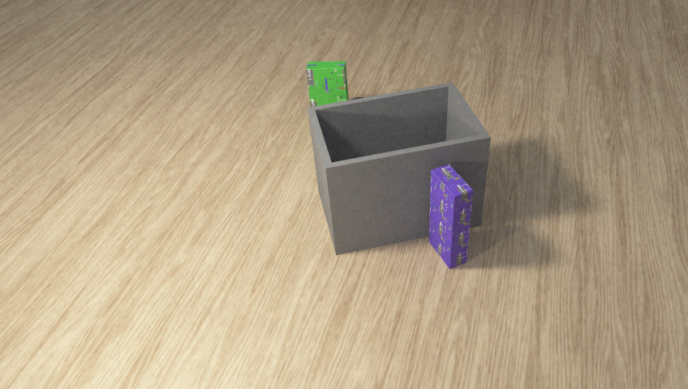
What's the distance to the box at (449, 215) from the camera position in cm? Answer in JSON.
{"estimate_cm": 104}
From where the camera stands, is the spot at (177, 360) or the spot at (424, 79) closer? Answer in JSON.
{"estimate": "spot at (177, 360)"}
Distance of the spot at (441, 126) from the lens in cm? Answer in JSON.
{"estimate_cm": 125}
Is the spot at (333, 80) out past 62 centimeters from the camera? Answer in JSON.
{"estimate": true}
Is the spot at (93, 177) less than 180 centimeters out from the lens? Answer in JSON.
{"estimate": true}
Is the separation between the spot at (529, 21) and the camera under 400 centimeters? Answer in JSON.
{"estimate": true}
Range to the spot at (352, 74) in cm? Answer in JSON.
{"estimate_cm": 169}
